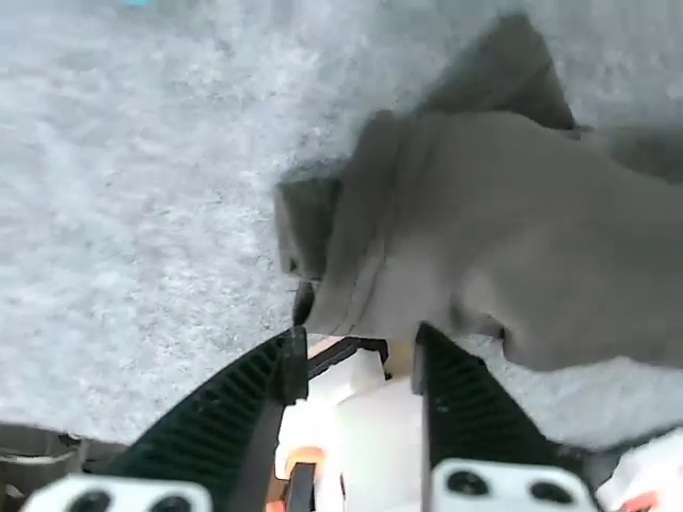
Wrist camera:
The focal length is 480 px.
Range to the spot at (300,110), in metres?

0.148 m

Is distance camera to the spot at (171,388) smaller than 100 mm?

no

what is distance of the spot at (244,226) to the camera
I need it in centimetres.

17.2 cm

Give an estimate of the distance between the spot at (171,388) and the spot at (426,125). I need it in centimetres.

16.4 cm

